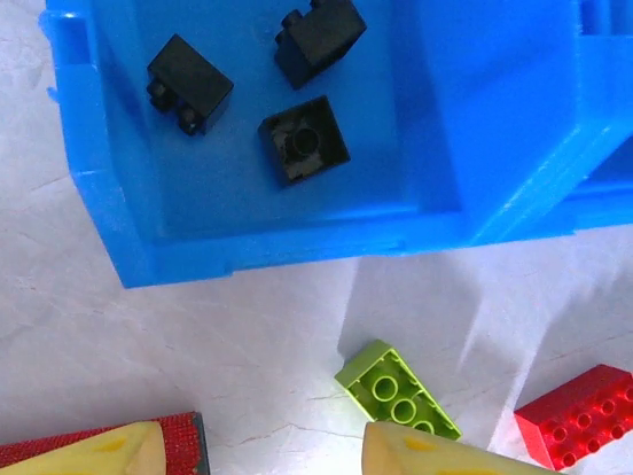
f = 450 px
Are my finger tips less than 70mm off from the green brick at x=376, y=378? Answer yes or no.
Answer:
No
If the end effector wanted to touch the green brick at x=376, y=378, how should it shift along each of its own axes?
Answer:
Right: 57mm, down: 70mm, forward: 110mm
